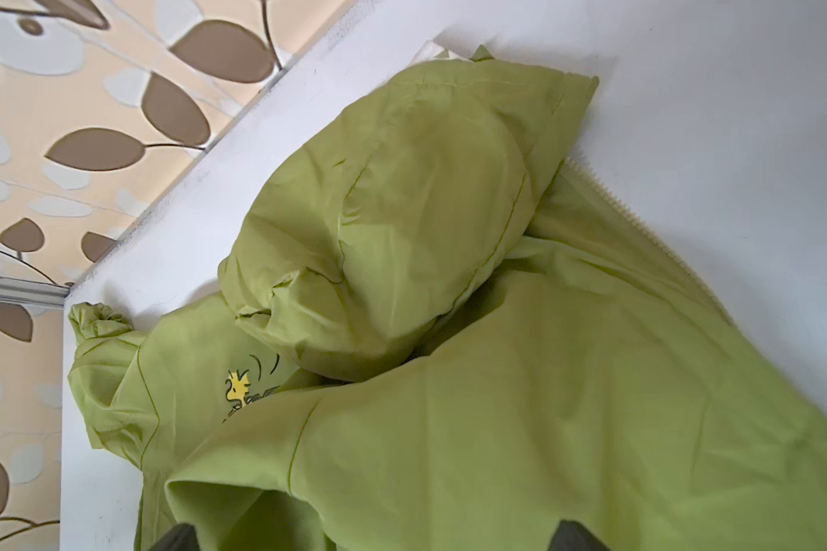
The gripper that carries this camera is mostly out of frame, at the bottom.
1. Estimate the vertical offset, in the tool frame, from the end-effector axis to the pale zipper teeth.
Options: up by 2.5 in | down by 2.5 in
up by 2.5 in
2. Estimate the vertical offset, in the tool frame, from the end-effector axis to the green cloth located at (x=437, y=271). I need it in inches.
up by 0.7 in
3. is the green cloth on the gripper's right side
Options: Yes | No
Yes
4. left or right for the pale zipper teeth
Options: right | left
right
5. How far ahead along the tool axis is the pale zipper teeth from the TCP?
Options: 7.4 in | 3.8 in
7.4 in
6. remaining TCP advance to the green cloth?
Options: 1.5 in | 10.2 in | 5.4 in | 2.8 in
5.4 in
